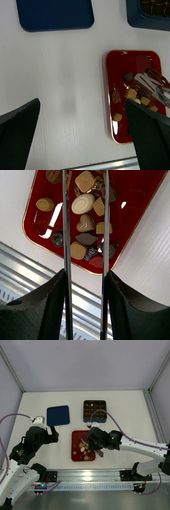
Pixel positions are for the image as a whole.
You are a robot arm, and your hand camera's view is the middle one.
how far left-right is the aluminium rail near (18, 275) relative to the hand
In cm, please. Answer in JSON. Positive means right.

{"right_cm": -14.2}

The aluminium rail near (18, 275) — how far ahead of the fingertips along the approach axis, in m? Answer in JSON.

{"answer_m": 0.096}

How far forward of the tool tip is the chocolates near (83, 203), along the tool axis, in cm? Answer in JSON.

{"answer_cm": 12.7}

